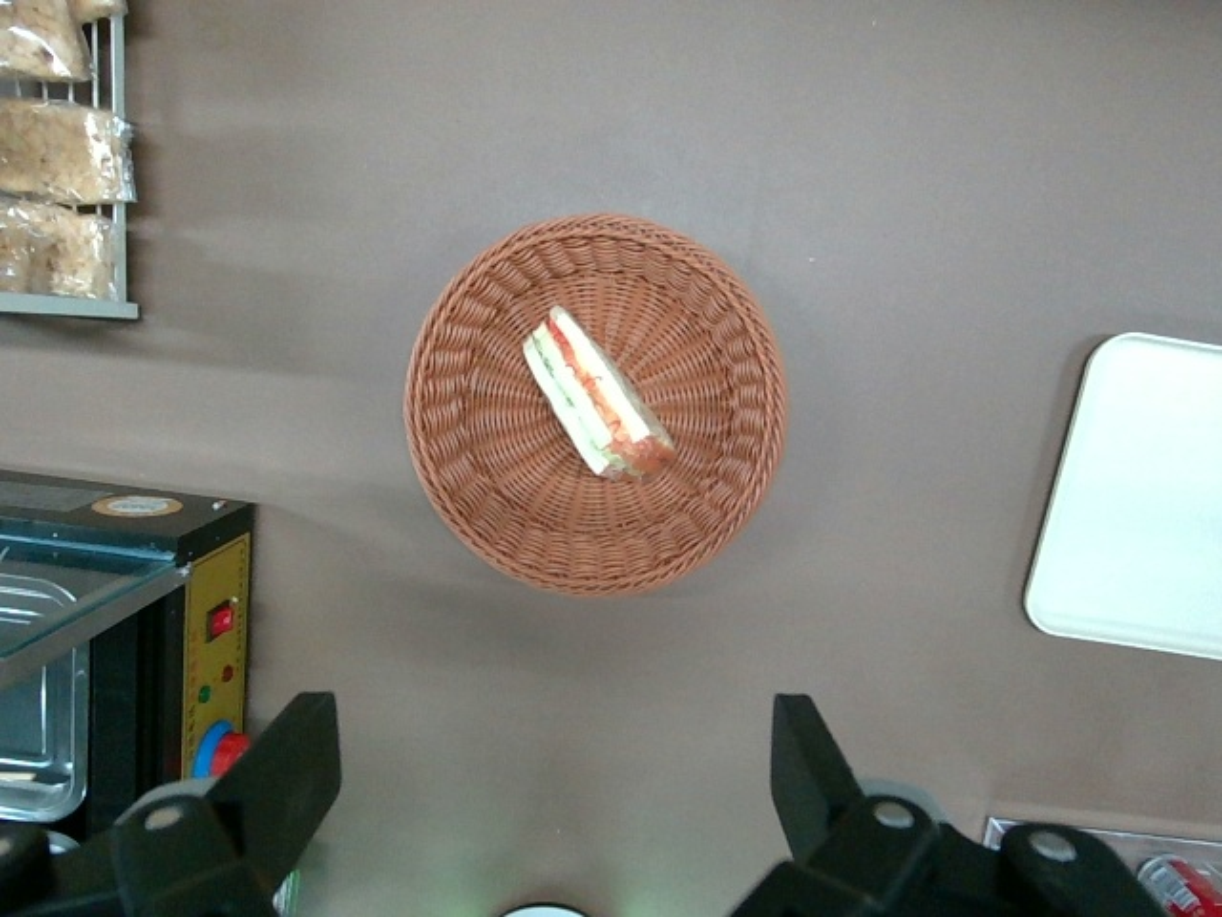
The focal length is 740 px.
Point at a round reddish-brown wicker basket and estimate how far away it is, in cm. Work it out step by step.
Location: (480, 480)
Edge pixels: (461, 540), (730, 271)
Size in pixels = √((730 - 461)² + (540 - 271)²) = 380 px
True size ≈ 29.3 cm
Distance = focal length × true size / size in pixels = 740 × 29.3 / 380 = 57.1 cm
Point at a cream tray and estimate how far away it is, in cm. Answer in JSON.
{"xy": [1146, 497], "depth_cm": 62.9}
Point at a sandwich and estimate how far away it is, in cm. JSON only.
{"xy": [596, 396], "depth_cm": 52.2}
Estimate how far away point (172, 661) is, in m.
0.55
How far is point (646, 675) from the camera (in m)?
0.67
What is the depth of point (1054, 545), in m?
0.64
